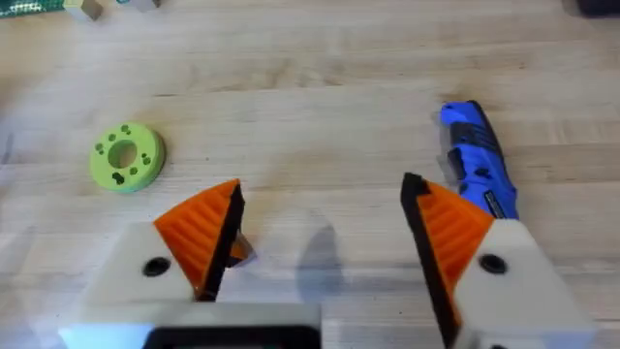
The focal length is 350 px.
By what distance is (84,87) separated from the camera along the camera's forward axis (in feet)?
1.57

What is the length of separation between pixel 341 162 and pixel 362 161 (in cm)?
2.5

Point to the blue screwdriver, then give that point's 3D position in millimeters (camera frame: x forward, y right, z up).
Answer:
[477, 167], at (371, 170, 2)

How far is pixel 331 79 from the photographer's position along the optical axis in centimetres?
45.2

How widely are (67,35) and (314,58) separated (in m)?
0.36

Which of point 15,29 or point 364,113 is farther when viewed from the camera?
point 15,29

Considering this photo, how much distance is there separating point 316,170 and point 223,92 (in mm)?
161

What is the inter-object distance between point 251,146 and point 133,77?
7.75 inches

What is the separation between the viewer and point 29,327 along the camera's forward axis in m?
0.40

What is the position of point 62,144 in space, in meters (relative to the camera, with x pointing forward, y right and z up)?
(0.458, -0.326, 0.032)

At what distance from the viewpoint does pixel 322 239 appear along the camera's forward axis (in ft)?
1.31

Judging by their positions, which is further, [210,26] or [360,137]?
[210,26]

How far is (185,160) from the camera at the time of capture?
1.440 feet

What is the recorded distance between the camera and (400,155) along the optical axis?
41.9cm

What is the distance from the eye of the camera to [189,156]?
17.31 inches

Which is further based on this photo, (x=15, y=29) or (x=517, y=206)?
(x=15, y=29)

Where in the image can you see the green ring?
(127,154)

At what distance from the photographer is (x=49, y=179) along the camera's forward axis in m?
0.45

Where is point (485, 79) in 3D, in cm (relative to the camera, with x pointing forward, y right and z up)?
(43.6, 21.1, 11.2)
